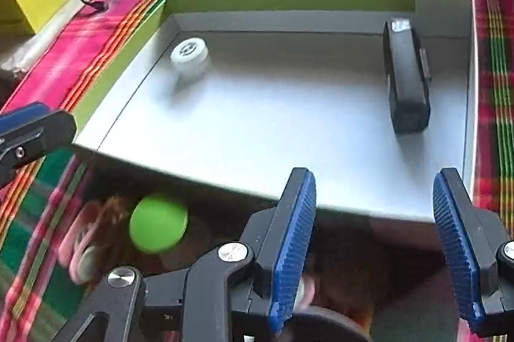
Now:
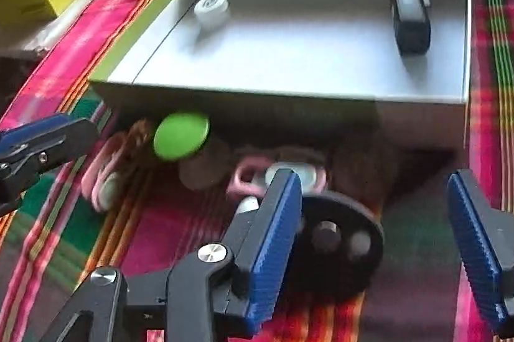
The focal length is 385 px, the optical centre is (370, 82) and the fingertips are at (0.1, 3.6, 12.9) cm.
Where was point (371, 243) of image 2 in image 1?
out of view
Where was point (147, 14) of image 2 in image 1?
[123, 56]
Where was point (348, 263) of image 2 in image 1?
out of view
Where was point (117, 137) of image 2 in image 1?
[93, 205]
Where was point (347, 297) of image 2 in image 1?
out of view
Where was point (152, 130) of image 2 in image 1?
[127, 210]
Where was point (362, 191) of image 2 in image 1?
[352, 300]
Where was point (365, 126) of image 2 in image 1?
[355, 230]
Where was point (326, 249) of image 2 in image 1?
out of view
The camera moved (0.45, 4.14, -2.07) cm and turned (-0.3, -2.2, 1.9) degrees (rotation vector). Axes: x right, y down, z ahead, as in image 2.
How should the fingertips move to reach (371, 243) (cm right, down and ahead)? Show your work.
In image 1: out of view, so can't triangulate
Estimated depth ≈ 13.8 cm
Right of the camera ≈ 0.0 cm
Down from the camera ≈ 6.2 cm
Offset = (right, down, depth) - fingertips = (0.0, 6.2, 13.8) - (0.1, 3.6, 12.9) = (-0.1, 2.6, 0.9) cm
Would closing now pinch that exact spot? no
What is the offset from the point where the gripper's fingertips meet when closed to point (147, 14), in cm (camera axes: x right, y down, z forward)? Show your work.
In image 1: (123, 56)
Lens distortion: too large to triangulate
Estimated depth ≈ 26.5 cm
Right of the camera ≈ -17.7 cm
Down from the camera ≈ -5.4 cm
Offset = (right, down, depth) - fingertips = (-17.7, -5.4, 26.5) - (0.1, 3.6, 12.9) = (-17.8, -9.0, 13.6) cm
Would closing now pinch that exact spot? no
